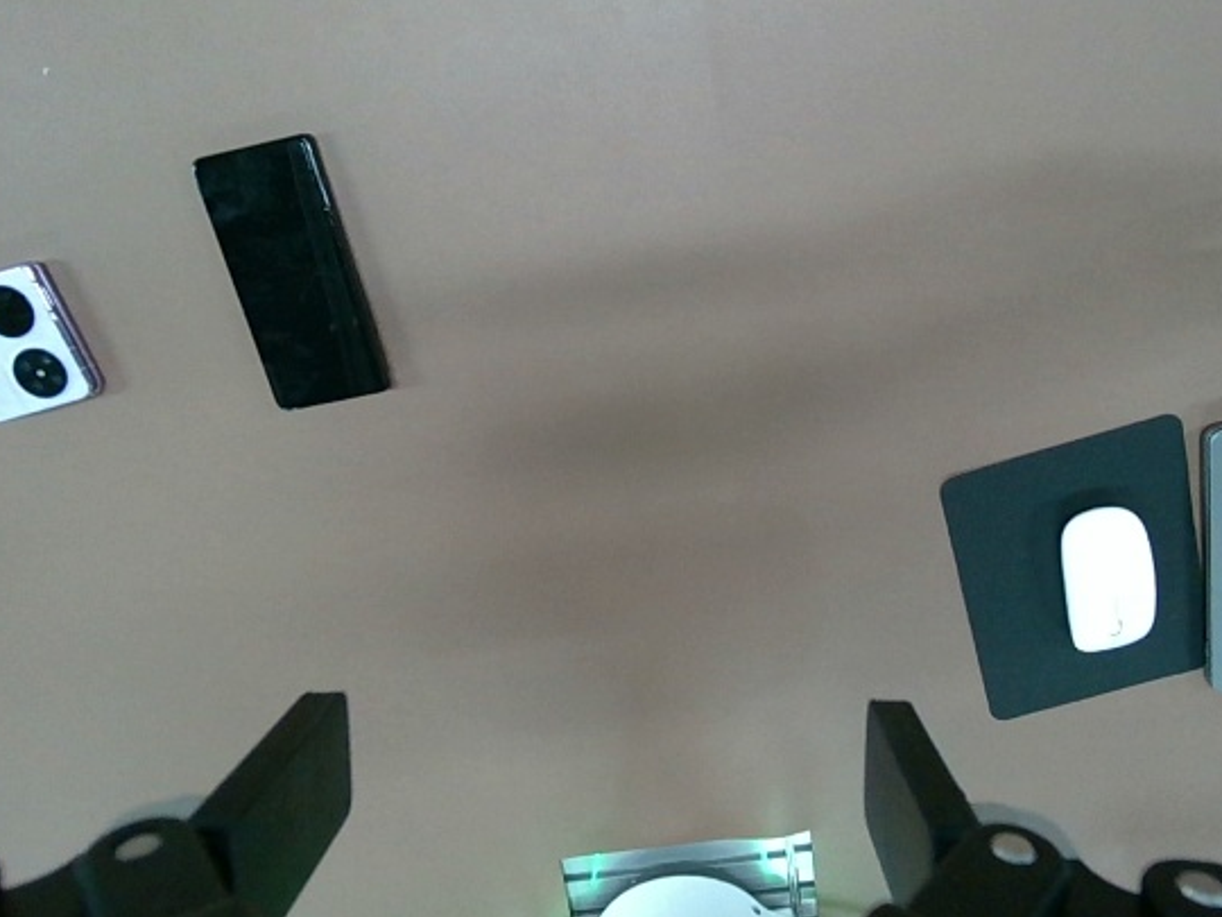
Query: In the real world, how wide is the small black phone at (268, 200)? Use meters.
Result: That'd be about 0.071 m.
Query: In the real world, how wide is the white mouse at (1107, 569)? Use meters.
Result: That'd be about 0.059 m.
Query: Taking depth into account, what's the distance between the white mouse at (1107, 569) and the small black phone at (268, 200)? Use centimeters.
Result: Roughly 57.5 cm.
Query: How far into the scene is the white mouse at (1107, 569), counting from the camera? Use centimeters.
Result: The camera is 57.7 cm from the white mouse at (1107, 569).
